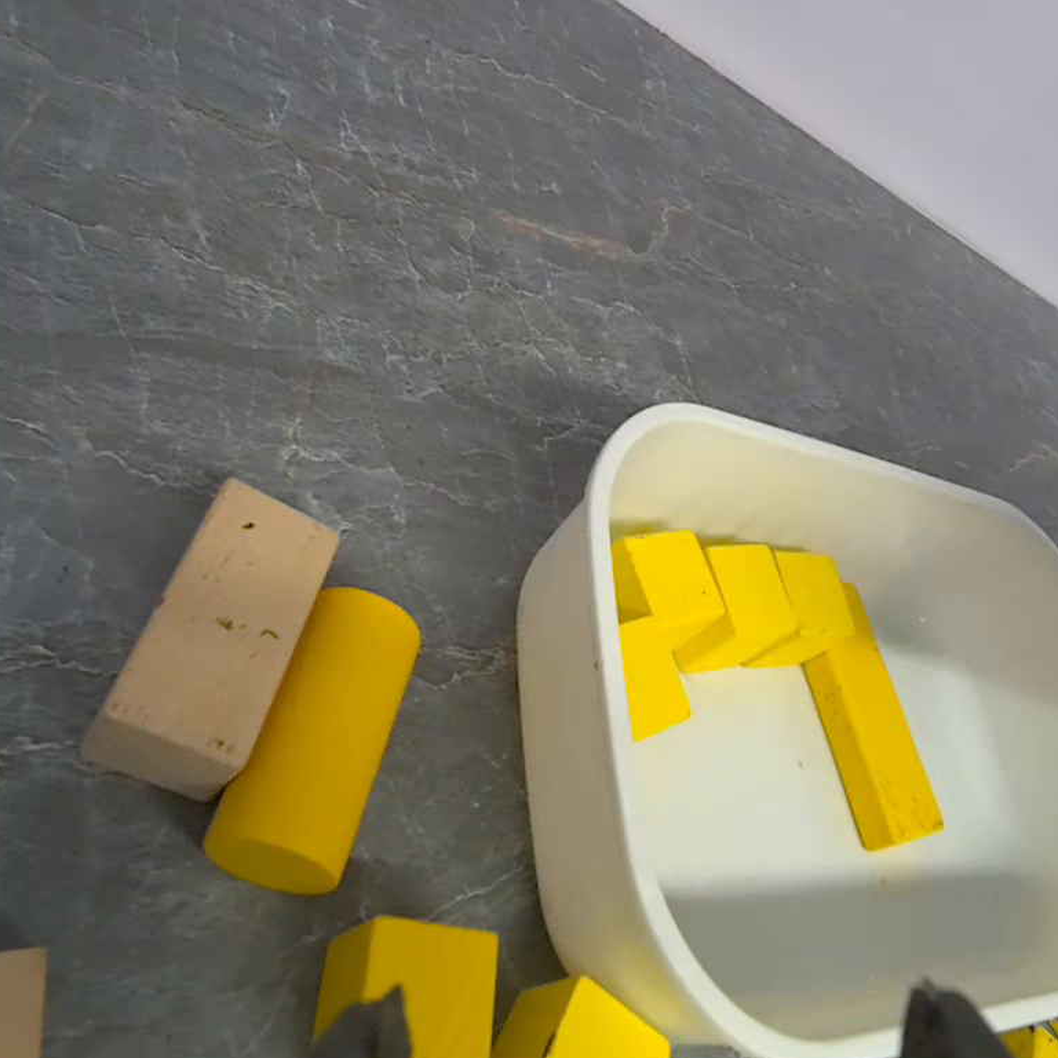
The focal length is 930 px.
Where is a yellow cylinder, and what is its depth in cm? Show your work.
Location: (288, 810)
Endpoints: (265, 721), (381, 762)
Apparent size = sqrt((381 - 265)^2 + (762 - 721)^2) = 123 px
True size: about 2.7 cm
Distance = focal length * true size / apparent size = 930 * 2.7 / 123 = 20.4 cm
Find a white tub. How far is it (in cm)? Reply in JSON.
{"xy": [766, 937], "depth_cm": 28.9}
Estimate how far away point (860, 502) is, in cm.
33.7
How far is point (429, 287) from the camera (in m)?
0.324
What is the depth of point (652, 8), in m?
0.515
